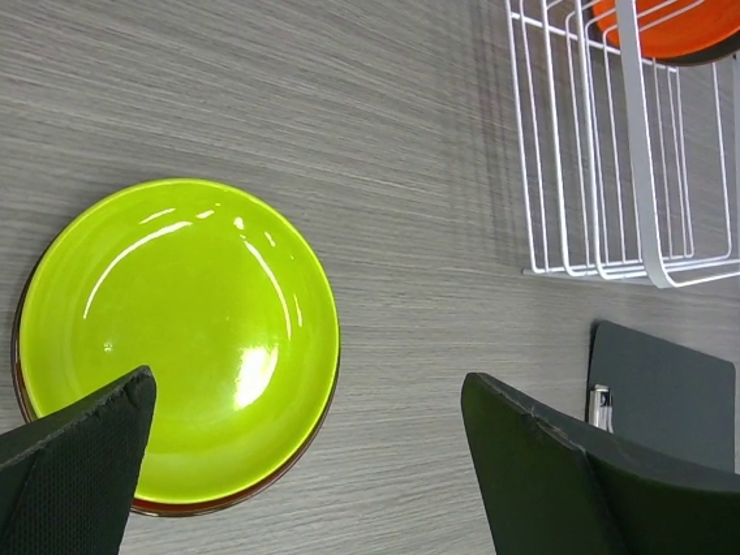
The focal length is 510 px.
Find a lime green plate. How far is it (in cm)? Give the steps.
Pixel: (185, 279)
Opposite edges: (58, 236), (305, 444)
Apparent size = √((305 - 58)² + (444 - 236)²) = 323 px
Physical size ≈ 15.1 cm
Depth = focal length × physical size / apparent size = 510 × 15.1 / 323 = 23.8 cm
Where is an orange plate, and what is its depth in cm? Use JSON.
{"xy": [709, 22], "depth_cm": 42.1}
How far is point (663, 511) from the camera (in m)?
0.07
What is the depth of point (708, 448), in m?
0.56
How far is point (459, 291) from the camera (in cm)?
36.7
